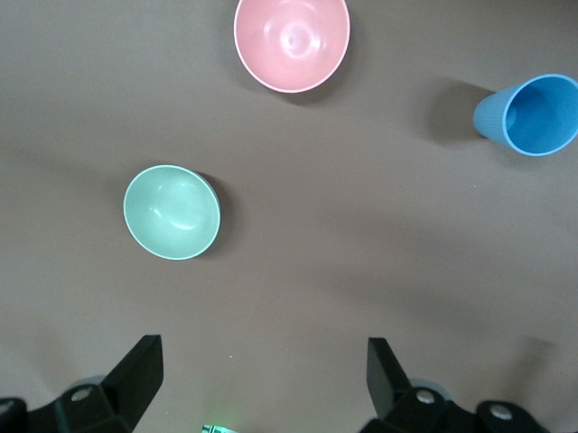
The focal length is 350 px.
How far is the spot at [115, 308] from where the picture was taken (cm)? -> Estimated at 59.1 cm.
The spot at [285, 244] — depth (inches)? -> 21.1 in or so.
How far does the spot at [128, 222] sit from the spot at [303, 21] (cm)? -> Approximately 35.6 cm.
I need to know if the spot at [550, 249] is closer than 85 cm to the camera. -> yes
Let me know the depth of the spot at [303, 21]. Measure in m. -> Roughly 0.435 m.
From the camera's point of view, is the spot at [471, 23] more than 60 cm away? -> no
